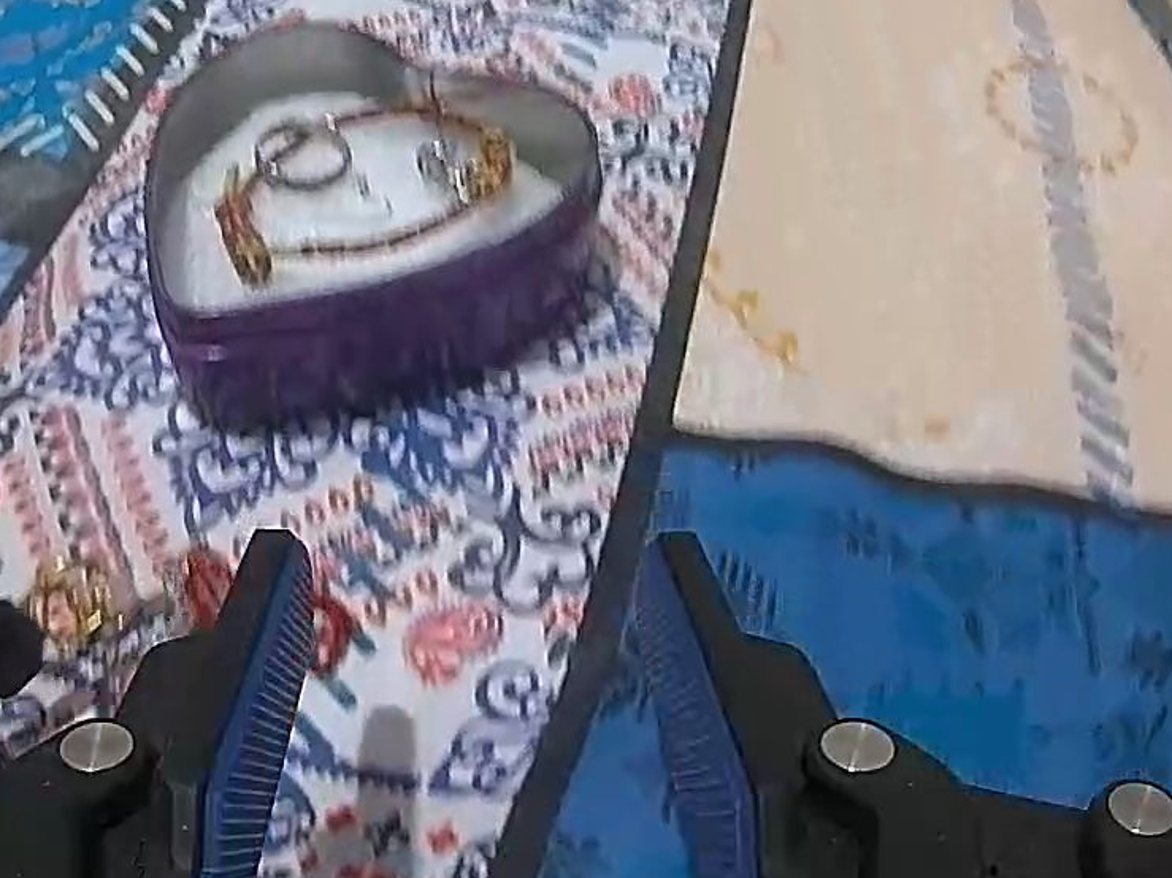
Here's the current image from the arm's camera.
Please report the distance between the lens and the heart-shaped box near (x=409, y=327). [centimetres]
18.5 centimetres, roughly.
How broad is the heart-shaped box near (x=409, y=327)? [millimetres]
Maybe 93 millimetres.
